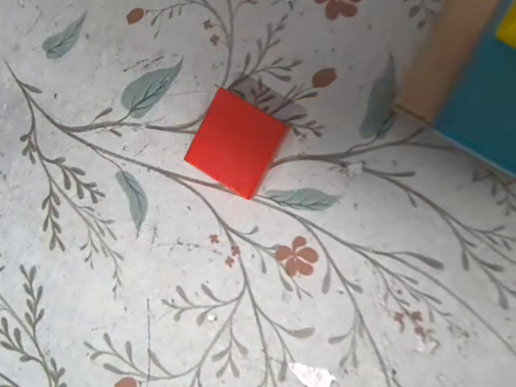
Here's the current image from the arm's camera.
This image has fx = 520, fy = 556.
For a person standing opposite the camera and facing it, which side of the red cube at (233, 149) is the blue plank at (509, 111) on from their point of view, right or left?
left
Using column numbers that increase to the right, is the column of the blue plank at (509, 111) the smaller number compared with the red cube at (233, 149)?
no
